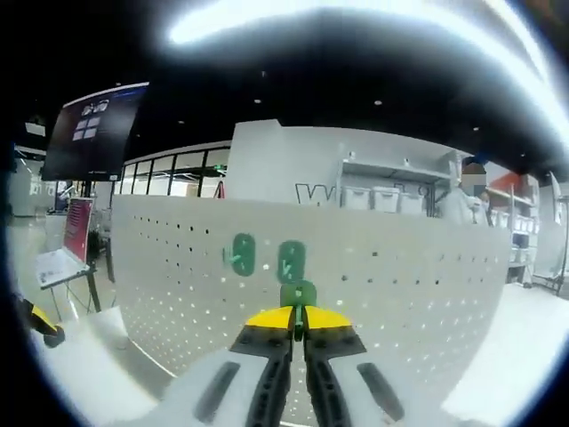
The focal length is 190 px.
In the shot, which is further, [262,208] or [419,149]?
[419,149]

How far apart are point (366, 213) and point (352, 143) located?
2.782m

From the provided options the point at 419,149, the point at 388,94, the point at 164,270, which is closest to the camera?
the point at 164,270

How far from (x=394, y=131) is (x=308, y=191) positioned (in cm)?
173.0

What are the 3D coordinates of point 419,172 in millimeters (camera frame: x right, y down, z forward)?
(1540, -571, 1927)

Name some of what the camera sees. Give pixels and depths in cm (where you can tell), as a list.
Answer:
- dark screen (89,132)
- pegboard (409,285): 15.2 cm

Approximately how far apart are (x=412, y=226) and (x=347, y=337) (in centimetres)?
13.1

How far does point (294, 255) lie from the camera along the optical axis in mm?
175

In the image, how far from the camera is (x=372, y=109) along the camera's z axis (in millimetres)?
2116

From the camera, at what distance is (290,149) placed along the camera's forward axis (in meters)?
2.751

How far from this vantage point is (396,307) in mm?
154

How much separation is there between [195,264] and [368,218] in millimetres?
200

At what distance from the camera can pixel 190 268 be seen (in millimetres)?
203

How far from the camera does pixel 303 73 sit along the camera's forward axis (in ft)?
5.524

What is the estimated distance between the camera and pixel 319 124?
8.918ft

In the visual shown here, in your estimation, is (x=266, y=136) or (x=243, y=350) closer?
(x=243, y=350)

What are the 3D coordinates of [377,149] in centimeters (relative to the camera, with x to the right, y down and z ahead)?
(123.1, -102.3, 250.7)

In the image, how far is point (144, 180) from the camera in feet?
13.052
